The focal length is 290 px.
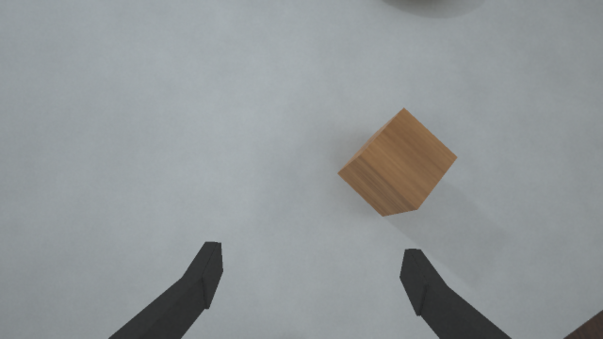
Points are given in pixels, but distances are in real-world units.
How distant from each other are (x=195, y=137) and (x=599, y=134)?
41.3 centimetres

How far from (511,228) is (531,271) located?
4.0 cm

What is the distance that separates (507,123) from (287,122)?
224mm

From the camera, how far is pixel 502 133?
0.285 m

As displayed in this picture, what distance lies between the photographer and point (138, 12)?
0.812 ft

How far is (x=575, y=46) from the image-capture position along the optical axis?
1.098 ft

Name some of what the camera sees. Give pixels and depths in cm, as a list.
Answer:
- cube (398, 166): 19.6 cm

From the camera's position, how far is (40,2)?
234 mm

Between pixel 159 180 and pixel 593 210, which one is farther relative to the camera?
pixel 593 210

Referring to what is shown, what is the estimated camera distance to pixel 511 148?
0.925 ft

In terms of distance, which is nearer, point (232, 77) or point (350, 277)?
point (350, 277)

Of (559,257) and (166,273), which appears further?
(559,257)

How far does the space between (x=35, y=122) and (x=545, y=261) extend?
43.5 centimetres

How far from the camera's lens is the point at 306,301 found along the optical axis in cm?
21.3

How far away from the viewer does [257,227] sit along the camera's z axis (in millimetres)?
221

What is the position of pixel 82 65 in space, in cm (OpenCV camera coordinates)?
(-17.4, -8.3, 22.8)

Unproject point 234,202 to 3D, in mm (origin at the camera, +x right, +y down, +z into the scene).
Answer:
(-52, 26, 222)

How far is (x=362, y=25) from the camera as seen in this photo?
287mm
